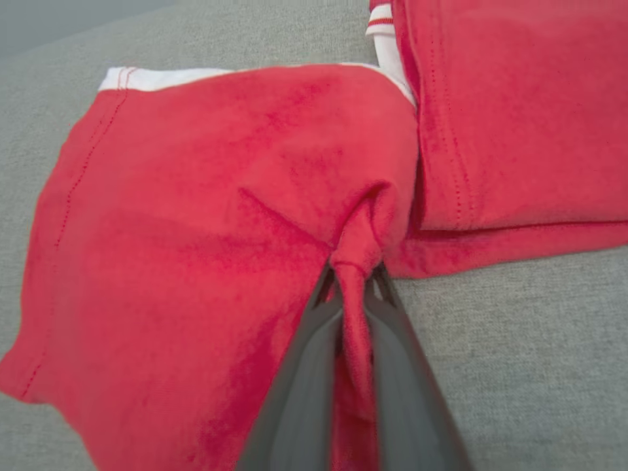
measured depth of point <481, 22>: 13 cm.
point <34, 197> depth: 21 cm.
farther from lens, point <283, 27> or point <587, 171>: Point <283, 27>.
